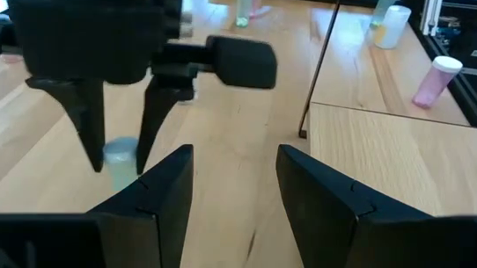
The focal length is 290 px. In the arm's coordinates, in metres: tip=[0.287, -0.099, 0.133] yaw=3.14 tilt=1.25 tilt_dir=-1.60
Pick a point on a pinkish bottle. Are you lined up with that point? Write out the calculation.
Pinkish bottle: at (447, 66)
Spot straight below the gripper: below the image
Gap right in the image ≈ 0.267 m
Gap up in the image ≈ 0.208 m
Image right, in the arm's axes = (cos(yaw), sin(yaw)) = (cos(3.14), sin(3.14)) = (-1.000, 0.002)
Image up, in the arm's axes = (-sin(yaw), cos(yaw)) = (-0.002, -1.000)
Move = gap right * image right + gap up * image up = 0.267 * (-1.000, 0.002) + 0.208 * (-0.002, -1.000) = (-0.267, -0.207) m
Target = tip + move = (0.287, -0.099) + (-0.267, -0.207) = (0.020, -0.306) m
Distance to move = sqrt((-0.267)^2 + (-0.207)^2) = 0.338 m
Lined up (within 0.02 m)? 0.338 >= 0.02, so no
